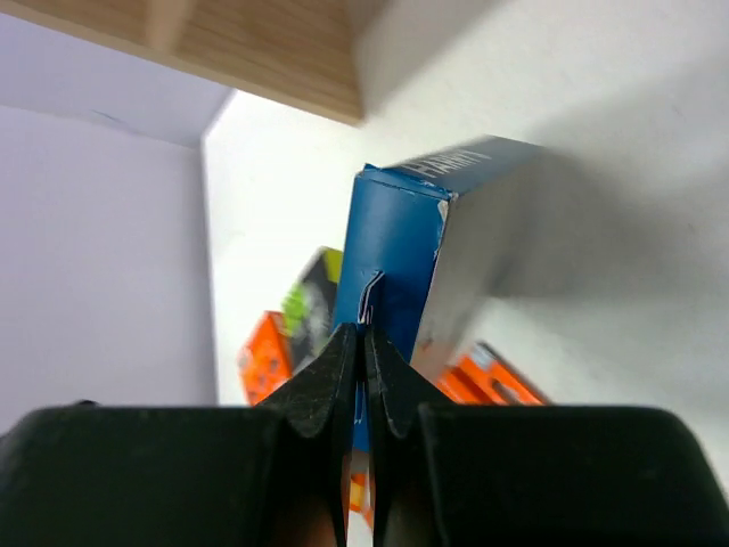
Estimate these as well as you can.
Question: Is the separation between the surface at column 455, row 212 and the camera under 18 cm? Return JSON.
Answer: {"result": true}

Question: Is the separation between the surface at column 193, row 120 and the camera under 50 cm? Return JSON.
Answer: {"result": false}

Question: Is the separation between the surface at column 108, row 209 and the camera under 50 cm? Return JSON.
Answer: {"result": false}

